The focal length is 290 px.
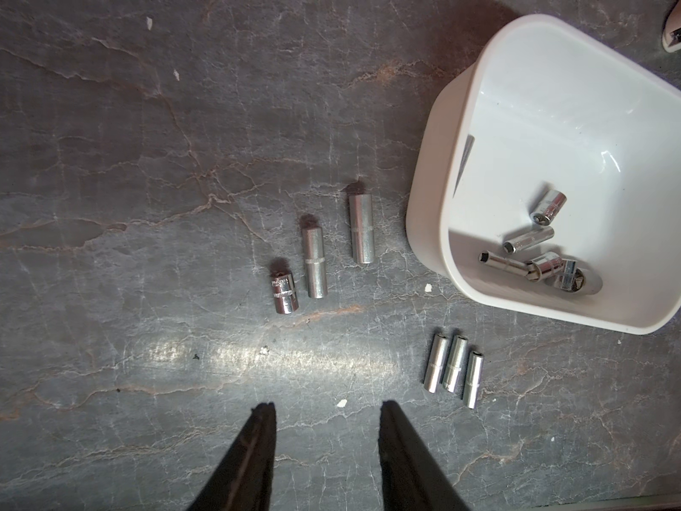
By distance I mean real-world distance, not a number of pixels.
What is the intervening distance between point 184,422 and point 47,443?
8.2 cm

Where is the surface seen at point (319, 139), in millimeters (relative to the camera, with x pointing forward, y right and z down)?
(205, -16, -78)

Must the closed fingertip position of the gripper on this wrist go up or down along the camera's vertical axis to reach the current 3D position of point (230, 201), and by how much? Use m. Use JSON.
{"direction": "up", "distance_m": 0.084}

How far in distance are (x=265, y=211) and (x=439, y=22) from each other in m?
0.19

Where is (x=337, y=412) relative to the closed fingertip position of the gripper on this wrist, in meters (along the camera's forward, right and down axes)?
(0.143, 0.002, 0.072)

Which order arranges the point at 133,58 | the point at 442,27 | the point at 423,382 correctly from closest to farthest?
the point at 133,58, the point at 442,27, the point at 423,382

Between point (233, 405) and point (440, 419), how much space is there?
18.7 cm

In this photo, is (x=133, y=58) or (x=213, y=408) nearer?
(x=133, y=58)

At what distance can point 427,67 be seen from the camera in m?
0.22

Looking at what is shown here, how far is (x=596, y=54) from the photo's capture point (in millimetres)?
188

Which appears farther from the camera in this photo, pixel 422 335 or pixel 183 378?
pixel 422 335

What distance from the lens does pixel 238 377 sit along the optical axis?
0.21 meters

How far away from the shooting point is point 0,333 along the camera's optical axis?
162 mm

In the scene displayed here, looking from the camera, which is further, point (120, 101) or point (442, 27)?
point (442, 27)

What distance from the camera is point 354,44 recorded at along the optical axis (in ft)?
0.67

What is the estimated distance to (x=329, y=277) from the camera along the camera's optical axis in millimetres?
221

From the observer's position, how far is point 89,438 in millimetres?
184

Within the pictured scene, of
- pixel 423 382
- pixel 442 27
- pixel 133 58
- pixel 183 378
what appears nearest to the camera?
pixel 133 58

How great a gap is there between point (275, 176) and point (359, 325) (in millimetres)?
126

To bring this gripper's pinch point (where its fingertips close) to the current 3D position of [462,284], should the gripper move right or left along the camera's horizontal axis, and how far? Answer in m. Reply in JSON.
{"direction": "right", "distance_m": 0.078}

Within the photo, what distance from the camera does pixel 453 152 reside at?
168 mm

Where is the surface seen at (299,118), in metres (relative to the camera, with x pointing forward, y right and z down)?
(0.199, -0.030, -0.090)

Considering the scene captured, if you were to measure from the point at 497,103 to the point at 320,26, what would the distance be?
152mm

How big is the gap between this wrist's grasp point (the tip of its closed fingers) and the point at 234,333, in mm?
131

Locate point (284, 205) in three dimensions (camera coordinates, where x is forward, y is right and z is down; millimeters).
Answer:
(204, -41, -34)

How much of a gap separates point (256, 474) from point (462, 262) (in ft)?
0.73

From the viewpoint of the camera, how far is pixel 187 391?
20.0cm
